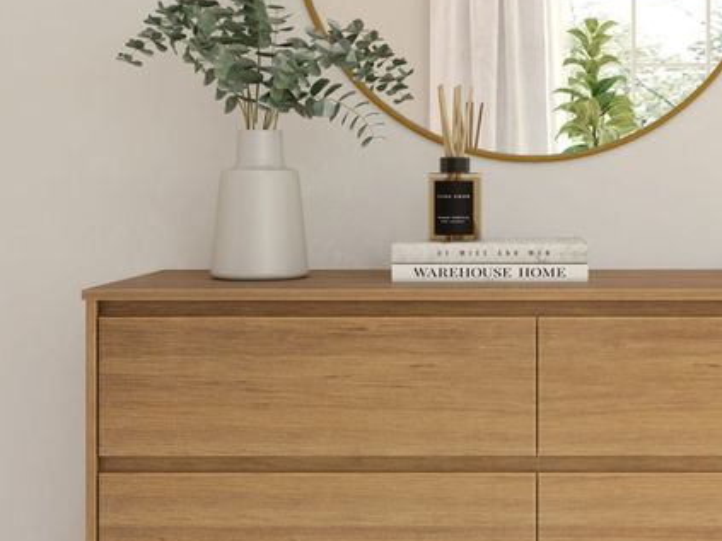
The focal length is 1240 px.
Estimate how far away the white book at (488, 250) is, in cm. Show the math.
Endpoints: (390, 253), (587, 250)
Physical span ~ 32.7 cm
Span in the image = sqrt((587 - 390)**2 + (253 - 250)**2) = 197 px
Depth = focal length * physical span / span in the image = 1240 * 32.7 / 197 = 205.8 cm
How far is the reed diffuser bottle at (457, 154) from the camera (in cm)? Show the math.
Endpoints: (458, 87), (454, 242)
Physical span ~ 27.3 cm
Span in the image = sqrt((458 - 454)**2 + (242 - 87)**2) = 155 px
Depth = focal length * physical span / span in the image = 1240 * 27.3 / 155 = 218.4 cm
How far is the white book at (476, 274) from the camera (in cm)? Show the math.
Endpoints: (390, 273), (588, 273)
Physical span ~ 32.6 cm
Span in the image = 588 - 390 = 198 px
Depth = focal length * physical span / span in the image = 1240 * 32.6 / 198 = 204.2 cm
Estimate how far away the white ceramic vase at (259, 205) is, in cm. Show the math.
Endpoints: (259, 128), (259, 281)
Physical span ~ 26.0 cm
Span in the image = 281 - 128 = 153 px
Depth = focal length * physical span / span in the image = 1240 * 26.0 / 153 = 210.7 cm
